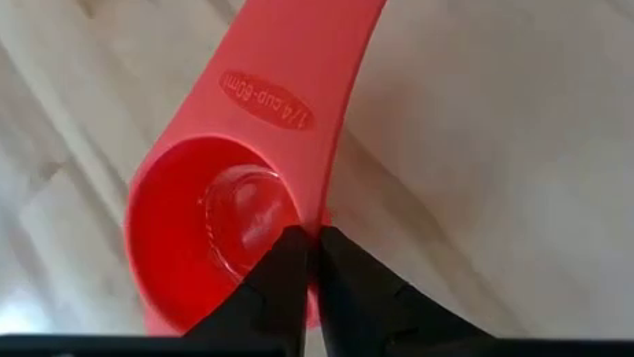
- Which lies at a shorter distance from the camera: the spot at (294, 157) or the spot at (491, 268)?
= spot at (294, 157)
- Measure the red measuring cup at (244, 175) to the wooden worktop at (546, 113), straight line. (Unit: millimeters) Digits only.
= 91
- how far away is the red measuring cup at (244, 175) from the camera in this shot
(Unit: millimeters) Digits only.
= 122
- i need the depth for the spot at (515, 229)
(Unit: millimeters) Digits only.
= 140
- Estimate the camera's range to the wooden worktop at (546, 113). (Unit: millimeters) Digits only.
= 137
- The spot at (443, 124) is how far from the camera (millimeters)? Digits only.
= 145
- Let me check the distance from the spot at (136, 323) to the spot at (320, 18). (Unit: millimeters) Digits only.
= 141
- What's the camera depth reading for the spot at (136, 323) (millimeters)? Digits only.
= 176
